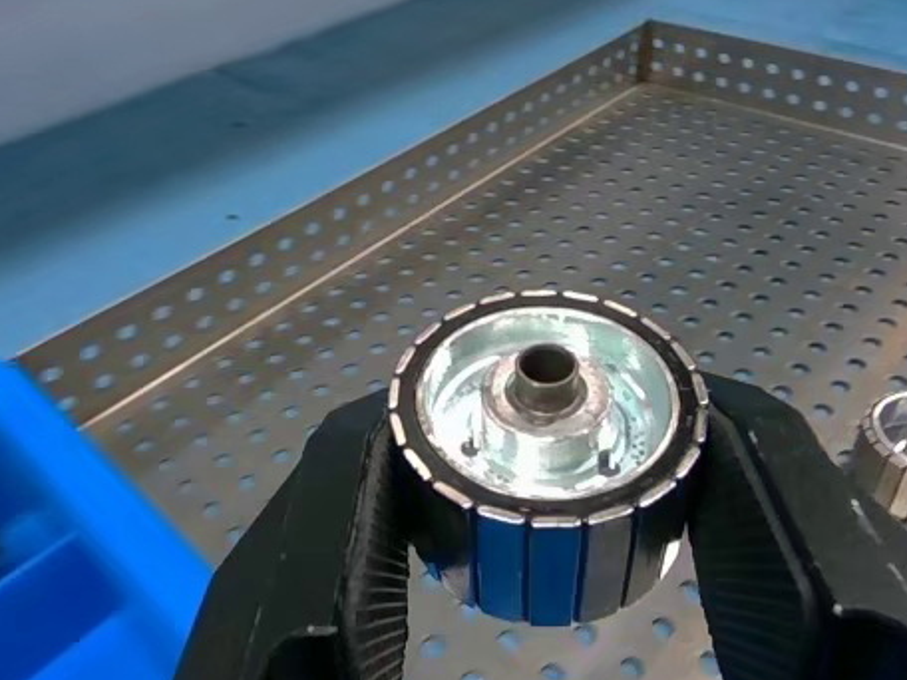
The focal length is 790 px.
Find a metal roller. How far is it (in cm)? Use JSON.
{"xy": [551, 412], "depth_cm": 8.3}
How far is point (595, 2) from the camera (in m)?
0.646
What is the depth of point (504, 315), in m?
0.097
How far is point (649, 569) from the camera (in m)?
0.084
